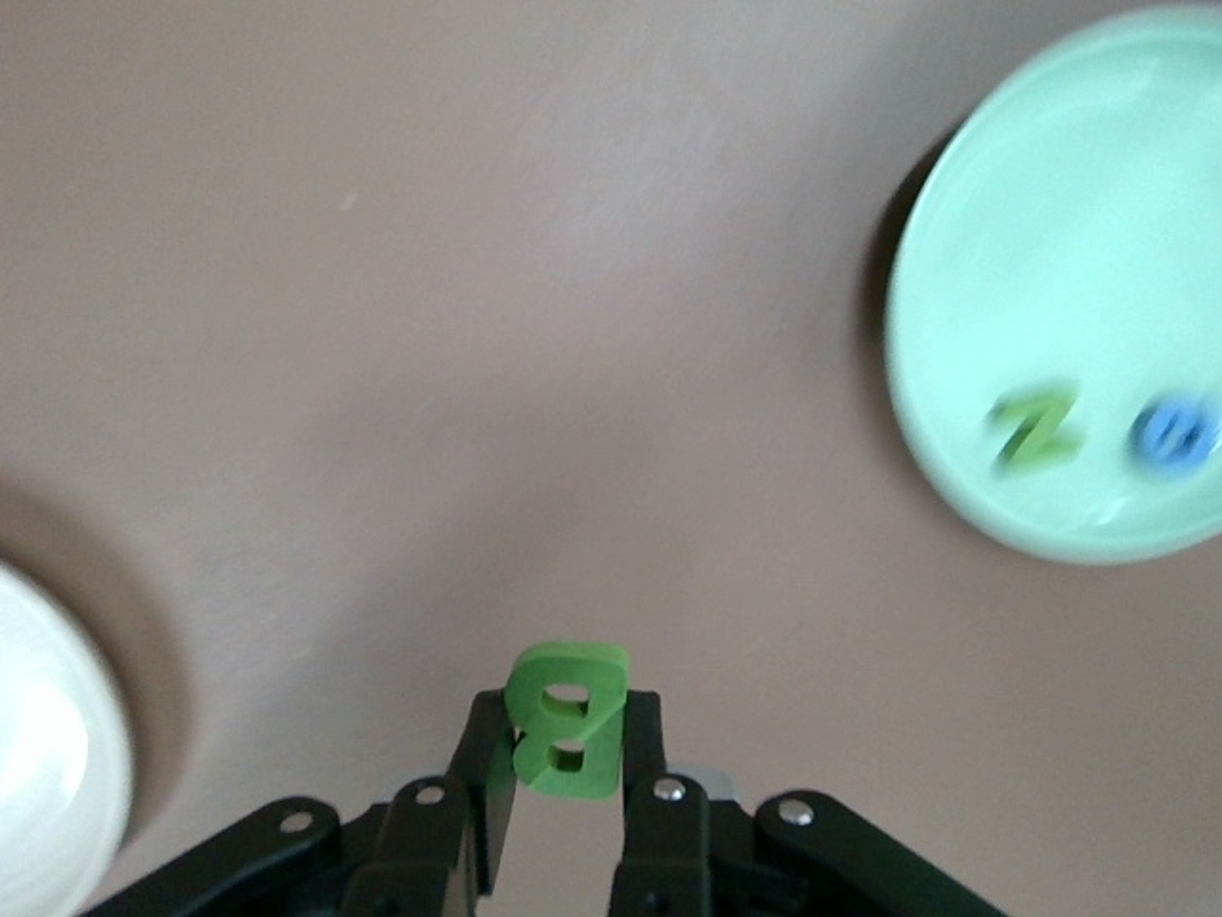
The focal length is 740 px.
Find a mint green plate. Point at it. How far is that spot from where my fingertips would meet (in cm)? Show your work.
Where the fingertips would meet: at (566, 730), depth ≈ 16.4 cm
Mint green plate: at (1058, 262), depth ≈ 29.4 cm
Forward = object depth - fingertip depth = 29.4 - 16.4 = 13.0 cm
Right of the fingertips ≈ 18.9 cm
Down from the fingertips ≈ -14.0 cm
Total distance = sqrt(forward^2 + right^2 + down^2) = sqrt(13.0^2 + 18.9^2 + (-14.0)^2) = 26.9 cm
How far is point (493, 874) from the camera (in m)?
0.131
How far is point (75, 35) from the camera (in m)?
0.262
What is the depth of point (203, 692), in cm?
31.4
